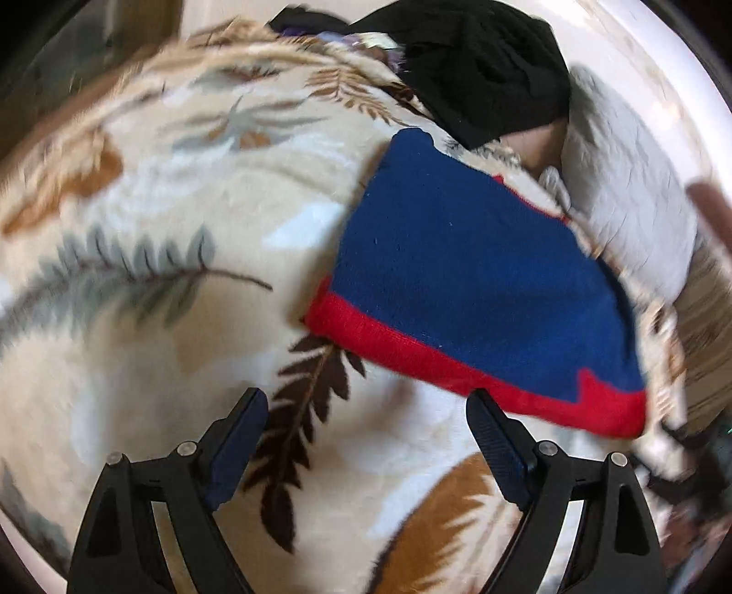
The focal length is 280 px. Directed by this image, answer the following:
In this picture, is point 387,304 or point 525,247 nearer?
point 387,304

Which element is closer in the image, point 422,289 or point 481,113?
point 422,289

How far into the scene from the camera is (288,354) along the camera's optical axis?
0.127 metres

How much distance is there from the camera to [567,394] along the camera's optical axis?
16.1cm

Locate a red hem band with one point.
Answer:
(448,368)

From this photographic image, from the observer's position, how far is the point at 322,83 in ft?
0.894

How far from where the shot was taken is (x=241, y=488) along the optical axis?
9.1 cm

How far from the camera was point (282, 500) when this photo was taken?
9.5cm

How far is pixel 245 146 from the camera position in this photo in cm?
17.9

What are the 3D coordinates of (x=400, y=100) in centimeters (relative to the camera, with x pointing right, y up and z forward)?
(5.4, 32.5, 33.3)

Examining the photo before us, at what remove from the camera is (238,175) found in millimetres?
159

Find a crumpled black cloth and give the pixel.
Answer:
(485, 69)

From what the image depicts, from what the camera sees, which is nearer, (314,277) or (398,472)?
(398,472)

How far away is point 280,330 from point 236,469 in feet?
0.231

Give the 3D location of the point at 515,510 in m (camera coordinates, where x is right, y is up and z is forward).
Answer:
(0.096, -0.125, 0.128)

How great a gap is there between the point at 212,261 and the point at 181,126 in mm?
183

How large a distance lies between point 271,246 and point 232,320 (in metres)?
0.048

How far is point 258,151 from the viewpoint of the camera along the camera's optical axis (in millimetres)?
177

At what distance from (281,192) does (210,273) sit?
0.072m
